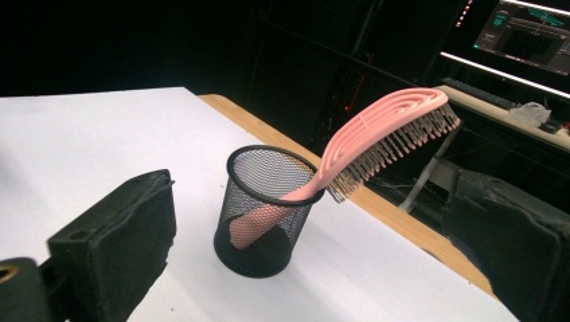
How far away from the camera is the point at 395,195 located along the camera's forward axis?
76.25 inches

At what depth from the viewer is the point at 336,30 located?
4.825 ft

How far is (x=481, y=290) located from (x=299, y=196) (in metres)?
0.280

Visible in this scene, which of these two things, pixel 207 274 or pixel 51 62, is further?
pixel 51 62

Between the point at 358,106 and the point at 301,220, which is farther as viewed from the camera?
the point at 358,106

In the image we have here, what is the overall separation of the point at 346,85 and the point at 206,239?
186.1 centimetres

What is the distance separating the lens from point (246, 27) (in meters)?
1.340

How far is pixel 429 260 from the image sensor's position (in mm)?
371

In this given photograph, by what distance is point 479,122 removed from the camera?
934mm

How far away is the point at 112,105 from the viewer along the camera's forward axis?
18.41 inches

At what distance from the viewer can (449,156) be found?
159.5cm

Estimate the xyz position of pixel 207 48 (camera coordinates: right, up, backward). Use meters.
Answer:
(-0.356, 0.523, -1.357)

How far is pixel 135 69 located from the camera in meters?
1.180

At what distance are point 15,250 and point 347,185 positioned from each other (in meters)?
0.273

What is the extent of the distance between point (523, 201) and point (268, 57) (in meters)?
1.504

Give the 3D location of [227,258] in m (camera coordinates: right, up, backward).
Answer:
(-0.054, -0.092, -0.277)

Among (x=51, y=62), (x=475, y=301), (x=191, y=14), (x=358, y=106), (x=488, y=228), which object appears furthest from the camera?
(x=358, y=106)
